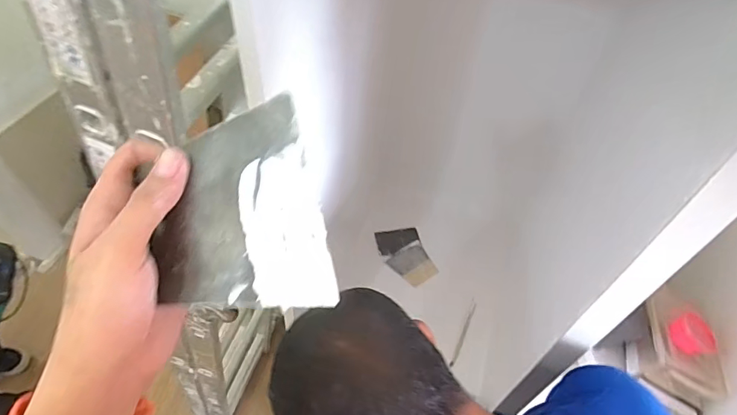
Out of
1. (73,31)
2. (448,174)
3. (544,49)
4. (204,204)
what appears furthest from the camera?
(448,174)

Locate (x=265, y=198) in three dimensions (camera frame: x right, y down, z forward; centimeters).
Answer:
(-5.3, -0.5, 23.8)

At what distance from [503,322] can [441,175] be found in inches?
14.28

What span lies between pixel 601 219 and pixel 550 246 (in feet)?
0.41

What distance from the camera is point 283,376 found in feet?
1.48

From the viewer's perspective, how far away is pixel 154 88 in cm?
44.7

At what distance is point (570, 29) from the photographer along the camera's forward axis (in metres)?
0.81

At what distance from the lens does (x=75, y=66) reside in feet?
1.48

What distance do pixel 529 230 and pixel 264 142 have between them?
862 mm

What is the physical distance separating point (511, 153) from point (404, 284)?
0.40 metres

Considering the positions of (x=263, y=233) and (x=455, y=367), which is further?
(x=455, y=367)

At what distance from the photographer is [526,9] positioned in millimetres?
845

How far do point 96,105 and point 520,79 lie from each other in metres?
0.73

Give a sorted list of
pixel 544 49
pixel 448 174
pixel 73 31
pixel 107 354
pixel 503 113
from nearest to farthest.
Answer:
pixel 107 354
pixel 73 31
pixel 544 49
pixel 503 113
pixel 448 174

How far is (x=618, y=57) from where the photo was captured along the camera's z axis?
0.77m

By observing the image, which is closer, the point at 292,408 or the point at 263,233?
the point at 263,233

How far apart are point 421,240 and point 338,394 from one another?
0.79 m

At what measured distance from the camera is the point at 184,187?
244mm

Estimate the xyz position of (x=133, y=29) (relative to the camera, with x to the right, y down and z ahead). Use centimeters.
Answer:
(-19.9, -15.0, 39.5)

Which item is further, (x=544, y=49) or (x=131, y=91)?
(x=544, y=49)

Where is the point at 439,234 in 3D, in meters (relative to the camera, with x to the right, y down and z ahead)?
(0.173, 0.065, 1.137)

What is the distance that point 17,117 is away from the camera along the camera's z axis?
5.493 ft

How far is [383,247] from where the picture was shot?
3.885 ft
